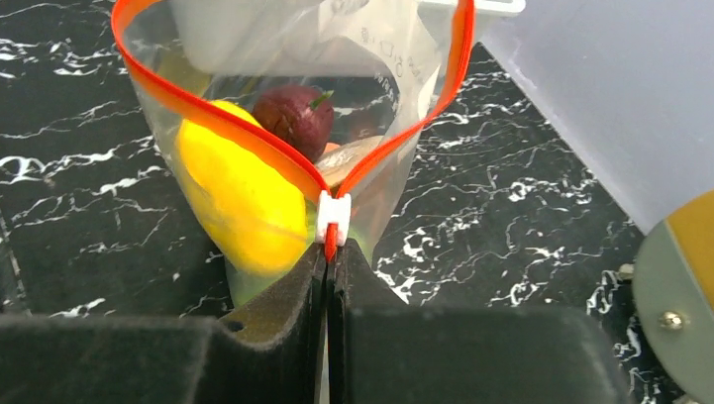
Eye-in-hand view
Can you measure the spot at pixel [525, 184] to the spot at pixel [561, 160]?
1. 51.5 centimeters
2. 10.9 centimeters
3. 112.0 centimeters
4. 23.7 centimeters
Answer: 2
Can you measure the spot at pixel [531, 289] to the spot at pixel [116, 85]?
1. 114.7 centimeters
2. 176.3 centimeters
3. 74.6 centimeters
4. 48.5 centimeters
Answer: 4
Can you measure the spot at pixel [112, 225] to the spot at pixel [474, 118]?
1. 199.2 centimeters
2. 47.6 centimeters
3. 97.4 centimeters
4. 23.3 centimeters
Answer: 2
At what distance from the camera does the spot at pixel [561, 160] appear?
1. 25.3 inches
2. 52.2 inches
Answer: 1
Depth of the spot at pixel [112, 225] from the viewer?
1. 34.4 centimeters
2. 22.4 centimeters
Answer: 1
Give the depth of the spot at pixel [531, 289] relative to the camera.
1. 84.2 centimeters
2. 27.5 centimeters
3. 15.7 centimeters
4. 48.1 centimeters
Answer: 4
